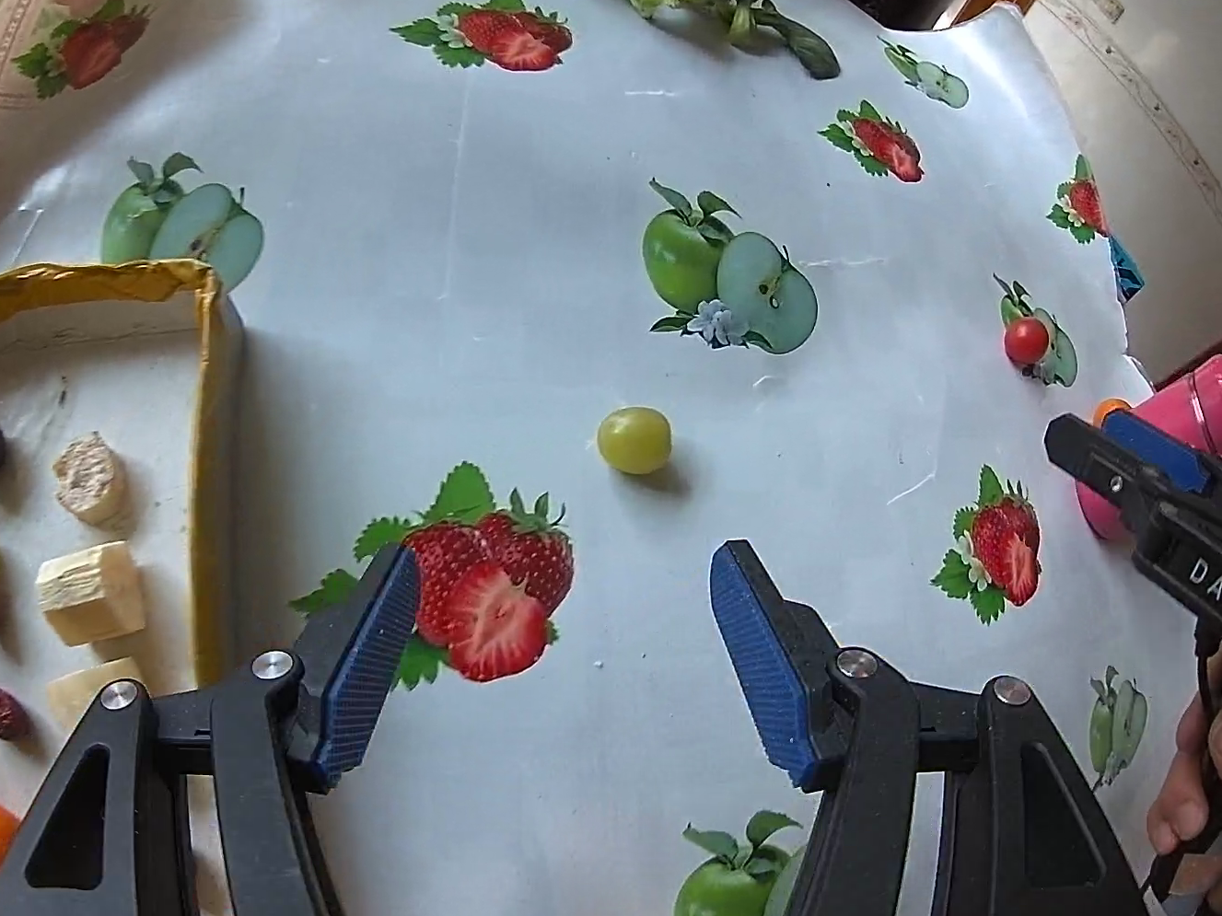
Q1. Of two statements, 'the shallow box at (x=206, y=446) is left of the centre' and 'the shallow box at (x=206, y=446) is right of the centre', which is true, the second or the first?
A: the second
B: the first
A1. B

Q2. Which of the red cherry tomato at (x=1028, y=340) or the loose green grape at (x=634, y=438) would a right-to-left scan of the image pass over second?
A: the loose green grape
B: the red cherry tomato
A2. A

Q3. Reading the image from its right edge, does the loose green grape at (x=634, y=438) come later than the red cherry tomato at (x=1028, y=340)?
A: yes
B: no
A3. A

